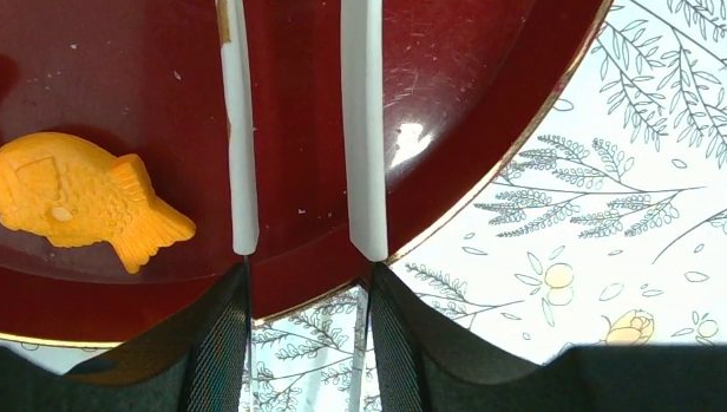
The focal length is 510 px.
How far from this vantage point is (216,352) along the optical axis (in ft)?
0.294

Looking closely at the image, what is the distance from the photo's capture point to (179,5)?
147 mm

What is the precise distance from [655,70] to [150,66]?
15.9 cm

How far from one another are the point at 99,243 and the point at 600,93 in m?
0.173

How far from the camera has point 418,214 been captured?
0.156 metres

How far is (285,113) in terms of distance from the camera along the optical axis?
0.521ft

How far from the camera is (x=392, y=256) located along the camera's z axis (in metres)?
0.154

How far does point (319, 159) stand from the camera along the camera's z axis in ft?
0.539

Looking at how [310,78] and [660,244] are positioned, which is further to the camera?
[660,244]

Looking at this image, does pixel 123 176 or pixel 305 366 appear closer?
pixel 123 176

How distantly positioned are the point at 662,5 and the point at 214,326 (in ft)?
0.533

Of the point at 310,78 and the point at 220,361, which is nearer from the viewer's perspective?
the point at 220,361

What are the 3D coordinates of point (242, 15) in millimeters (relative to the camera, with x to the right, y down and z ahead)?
(-33, -52, 135)

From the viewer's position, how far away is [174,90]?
0.153m

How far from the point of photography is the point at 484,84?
160mm

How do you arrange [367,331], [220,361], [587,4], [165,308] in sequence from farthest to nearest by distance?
[367,331] → [165,308] → [587,4] → [220,361]

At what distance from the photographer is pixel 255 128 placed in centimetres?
15.9

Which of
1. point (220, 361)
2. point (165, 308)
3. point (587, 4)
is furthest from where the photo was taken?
point (165, 308)

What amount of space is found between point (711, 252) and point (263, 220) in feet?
0.523

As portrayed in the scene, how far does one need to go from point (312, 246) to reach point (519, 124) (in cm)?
7.4

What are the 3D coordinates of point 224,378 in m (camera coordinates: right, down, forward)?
(-0.028, 0.034, 0.098)

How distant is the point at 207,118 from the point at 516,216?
0.109 m

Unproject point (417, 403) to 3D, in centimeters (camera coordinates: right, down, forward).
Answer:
(0.8, 3.0, 7.7)
